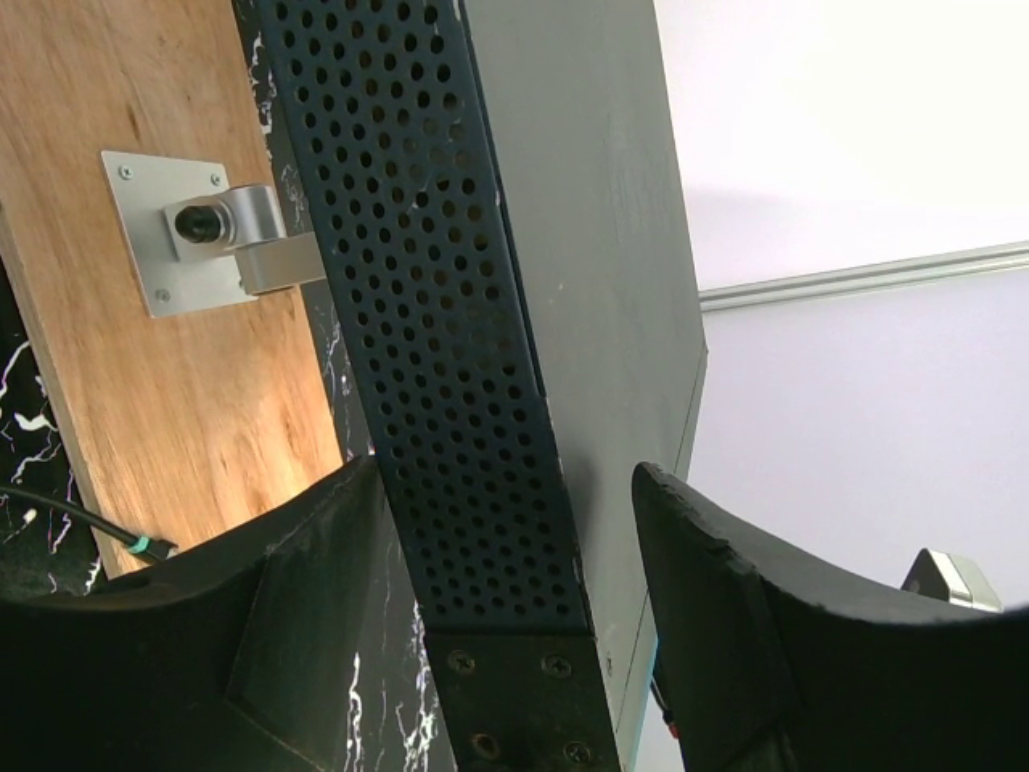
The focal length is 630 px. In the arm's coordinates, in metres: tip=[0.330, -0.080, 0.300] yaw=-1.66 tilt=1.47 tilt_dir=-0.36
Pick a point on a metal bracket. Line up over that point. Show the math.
Metal bracket: at (209, 245)
Going straight down, the gripper lands at: (508, 473)
Gap right in the image ≈ 0.102 m, after correcting for the viewing angle (in raw pixels, the point is left of the landing spot)
Gap up in the image ≈ 0.199 m
Image right, in the arm's axes = (cos(yaw), sin(yaw)) = (cos(-1.66), sin(-1.66)) = (-0.089, -0.996)
Image up, in the arm's axes = (-sin(yaw), cos(yaw)) = (0.996, -0.089)
Move = gap right * image right + gap up * image up = 0.102 * (-0.089, -0.996) + 0.199 * (0.996, -0.089) = (0.189, -0.119) m
Goal = tip + move = (0.330, -0.080) + (0.189, -0.119) = (0.519, -0.199) m
Length of the move = sqrt(0.189^2 + (-0.119)^2) = 0.223 m
Lined up to begin with (within 0.02 m)? 0.223 >= 0.02, so no
